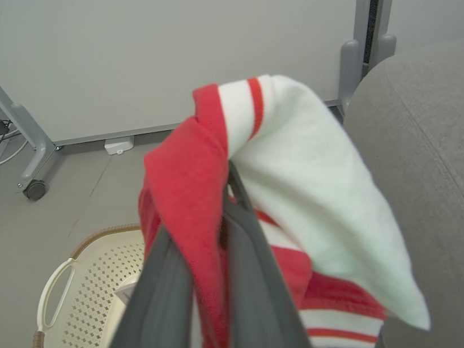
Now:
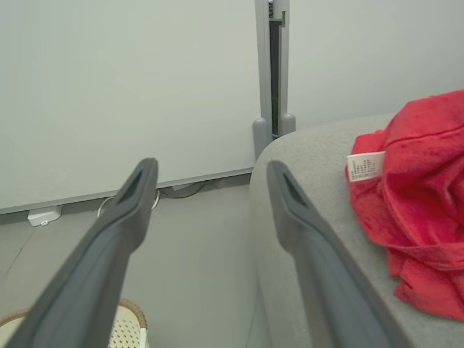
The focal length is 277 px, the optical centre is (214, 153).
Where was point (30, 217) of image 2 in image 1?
[107, 146]
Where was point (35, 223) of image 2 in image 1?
[112, 152]
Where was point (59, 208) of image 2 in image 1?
[132, 138]
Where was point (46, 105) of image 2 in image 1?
[117, 29]
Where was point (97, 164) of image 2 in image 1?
[168, 94]
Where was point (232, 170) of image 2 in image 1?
hidden
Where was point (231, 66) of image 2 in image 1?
out of view
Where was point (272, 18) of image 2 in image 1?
out of view
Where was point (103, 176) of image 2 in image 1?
[174, 107]
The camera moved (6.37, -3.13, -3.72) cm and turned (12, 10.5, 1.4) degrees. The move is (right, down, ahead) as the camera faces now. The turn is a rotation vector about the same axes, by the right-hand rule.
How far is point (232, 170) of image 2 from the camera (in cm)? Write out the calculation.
Match in image 1: hidden, so can't triangulate
Estimated depth ≈ 85.6 cm
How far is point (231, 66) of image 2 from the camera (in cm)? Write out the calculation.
Match in image 1: out of view, so can't triangulate
Estimated depth ≈ 68.5 cm
